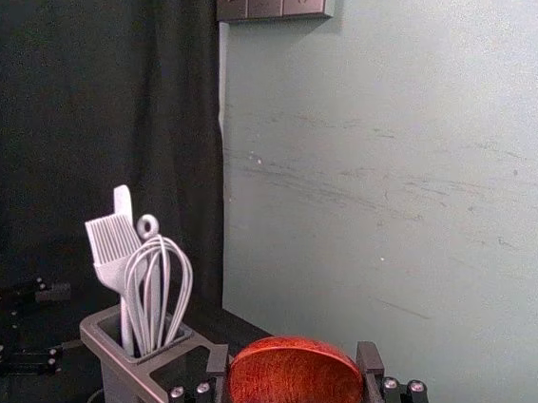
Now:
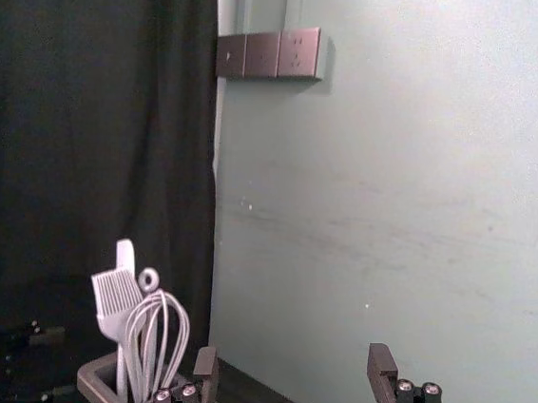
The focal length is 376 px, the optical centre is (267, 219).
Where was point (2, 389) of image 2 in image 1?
[9, 343]
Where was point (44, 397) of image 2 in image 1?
[52, 351]
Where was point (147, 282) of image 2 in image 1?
[147, 229]
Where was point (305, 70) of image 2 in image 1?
[313, 7]
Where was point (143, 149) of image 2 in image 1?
[144, 103]
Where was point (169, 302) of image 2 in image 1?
[169, 248]
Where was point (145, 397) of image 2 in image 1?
[150, 348]
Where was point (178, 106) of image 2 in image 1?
[179, 55]
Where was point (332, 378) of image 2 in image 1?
[346, 331]
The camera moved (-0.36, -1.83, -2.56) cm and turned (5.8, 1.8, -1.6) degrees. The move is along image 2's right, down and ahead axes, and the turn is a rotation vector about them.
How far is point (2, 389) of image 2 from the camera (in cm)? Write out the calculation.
In image 1: (9, 343)
Lens distortion: small
With the camera's turn undone = (9, 343) rotated by (-5.8, -1.8, 1.6) degrees = (-24, 382)
Shift in x = -24 − 2 = -26 px
Pixels from centre = -24 − 267 = -291 px
Depth = (focal length × move right − pixels from centre × move ahead) / shift = (376 × (-0.36) − (-291) × (-2.56)) / (-26) = (-135.36 − 744.96) / (-26) = -880.32 / (-26) = 33.9 cm
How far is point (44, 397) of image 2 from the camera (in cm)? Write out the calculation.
In image 1: (52, 351)
Lens distortion: small
With the camera's turn undone = (52, 351) rotated by (-5.8, -1.8, 1.6) degrees = (22, 392)
Shift in x = 22 − 44 = -22 px
Pixels from centre = 22 − 267 = -245 px
Depth = (focal length × move right − pixels from centre × move ahead) / shift = (376 × (-0.36) − (-245) × (-2.56)) / (-22) = (-135.36 − 627.2) / (-22) = -762.56 / (-22) = 34.7 cm
